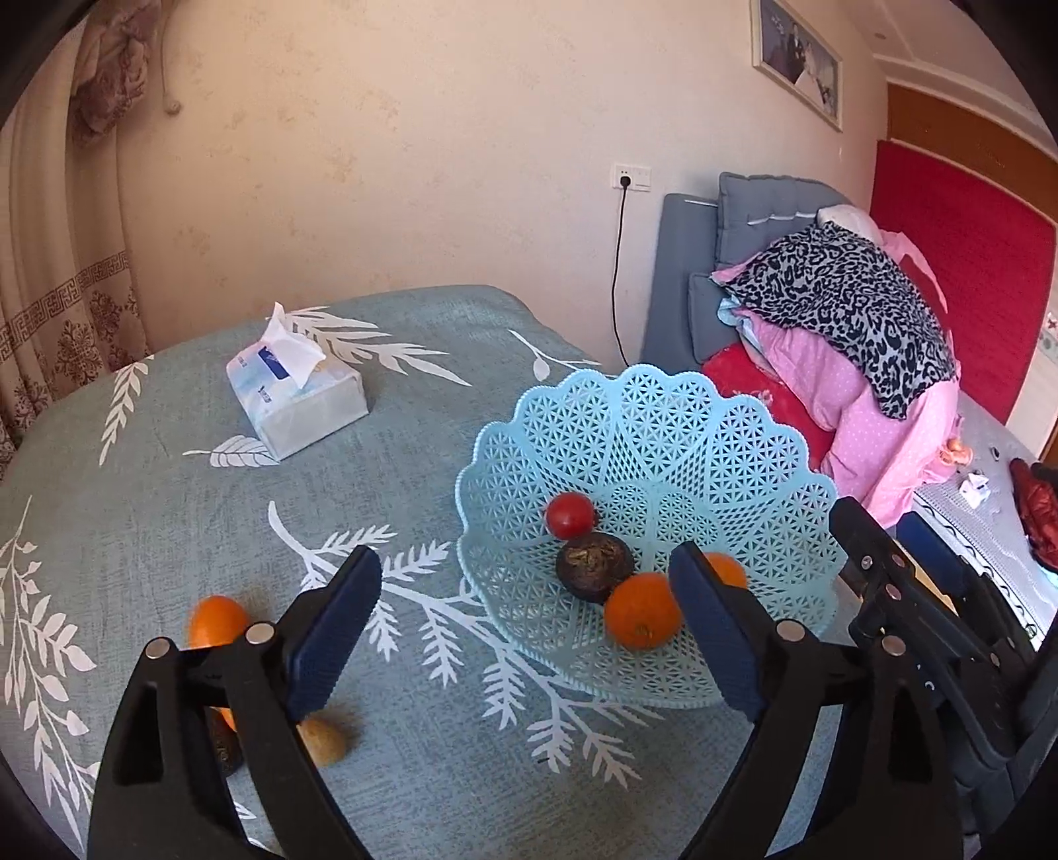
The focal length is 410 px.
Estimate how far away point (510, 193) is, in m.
1.028
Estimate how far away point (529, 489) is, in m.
0.248
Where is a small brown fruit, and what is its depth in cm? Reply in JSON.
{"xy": [323, 741], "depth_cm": 12.1}
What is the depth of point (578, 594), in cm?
20.1
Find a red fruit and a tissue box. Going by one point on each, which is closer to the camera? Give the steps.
Red fruit: pixel (570, 515), depth ≈ 22.7 cm
Tissue box: pixel (295, 393), depth ≈ 26.4 cm
Compare the depths: 22.7 < 26.4
Answer: red fruit
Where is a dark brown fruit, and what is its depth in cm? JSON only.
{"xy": [594, 564], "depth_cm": 19.9}
